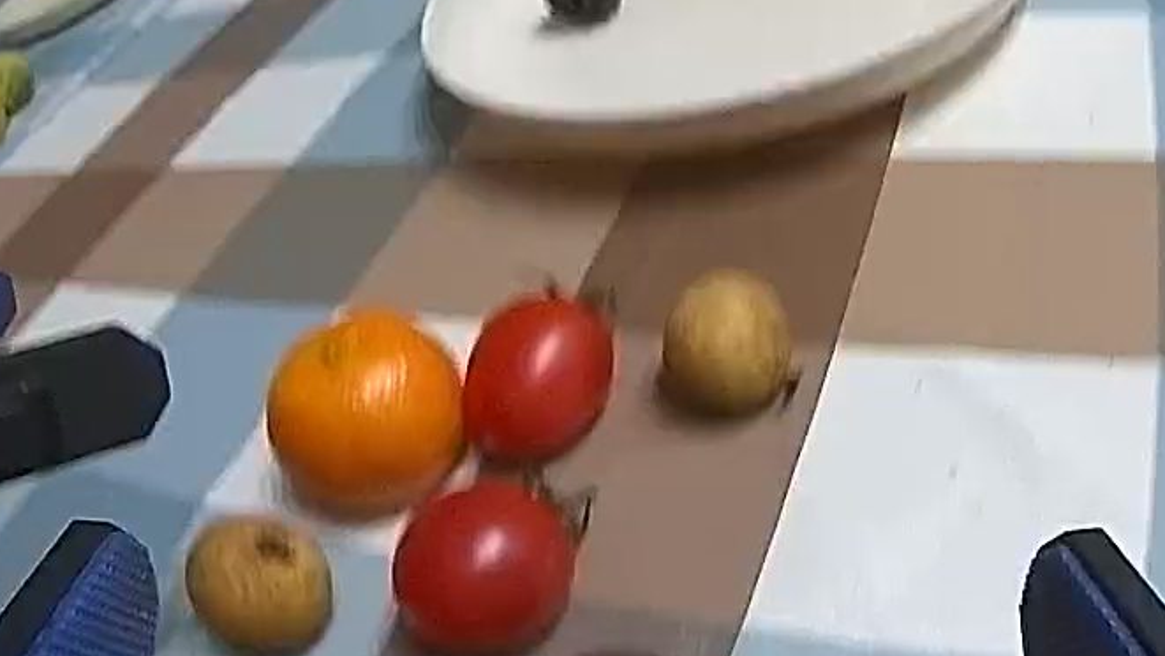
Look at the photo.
To fit around the orange @ column 363, row 397, the fingers should spread 39 mm.
